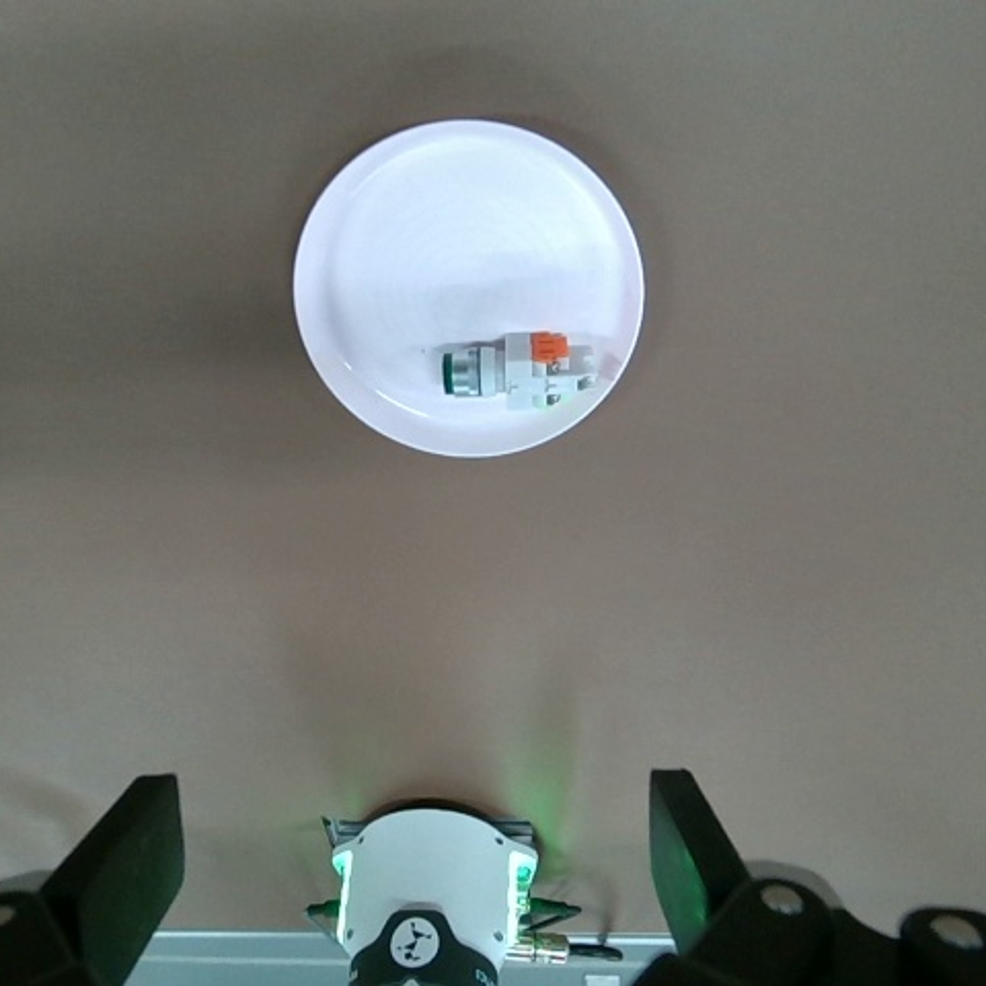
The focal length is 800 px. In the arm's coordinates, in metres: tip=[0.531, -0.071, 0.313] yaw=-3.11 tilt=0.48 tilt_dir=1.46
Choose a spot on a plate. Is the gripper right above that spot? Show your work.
Plate: pixel (467, 231)
Going straight down, the gripper lands at: (484, 277)
Gap right in the image ~ -0.009 m
Gap up in the image ~ 0.024 m
Image right, in the arm's axes = (cos(yaw), sin(yaw)) = (cos(-3.11), sin(-3.11)) = (-1.000, -0.032)
Image up, in the arm's axes = (-sin(yaw), cos(yaw)) = (0.032, -1.000)
Move = gap right * image right + gap up * image up = -0.009 * (-1.000, -0.032) + 0.024 * (0.032, -1.000) = (0.010, -0.024) m
New position = tip + move = (0.531, -0.071) + (0.010, -0.024) = (0.541, -0.095) m
Distance to move = sqrt(0.010**2 + (-0.024)**2) = 0.026 m
Lined up (within 0.02 m)? 0.026 >= 0.02, so no
